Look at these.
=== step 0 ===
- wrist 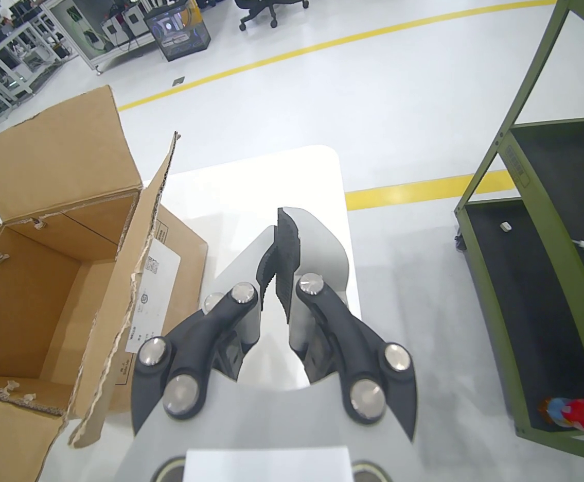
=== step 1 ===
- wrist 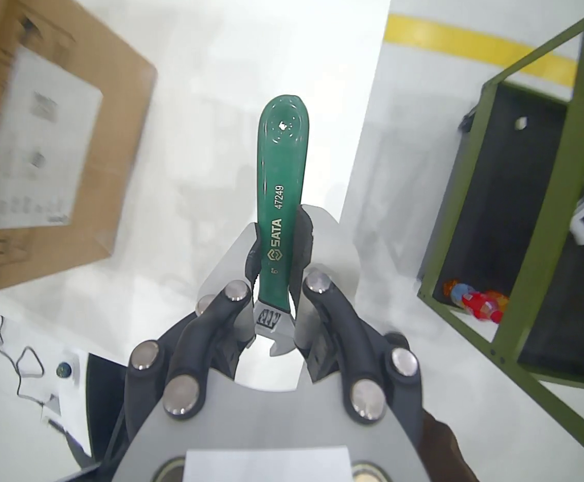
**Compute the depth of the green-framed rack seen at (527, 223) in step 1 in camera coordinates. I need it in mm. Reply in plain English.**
Looking through the camera, the green-framed rack seen at (527, 223) in step 1 is about 727 mm away.

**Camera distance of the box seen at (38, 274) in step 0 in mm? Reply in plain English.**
Looking through the camera, the box seen at (38, 274) in step 0 is about 407 mm away.

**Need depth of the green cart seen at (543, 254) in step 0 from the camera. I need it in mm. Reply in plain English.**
From where the picture was taken, the green cart seen at (543, 254) in step 0 is about 739 mm away.

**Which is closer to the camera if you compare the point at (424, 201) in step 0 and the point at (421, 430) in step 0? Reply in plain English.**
When the point at (424, 201) in step 0 and the point at (421, 430) in step 0 are compared by distance to the camera, the closer is the point at (421, 430) in step 0.

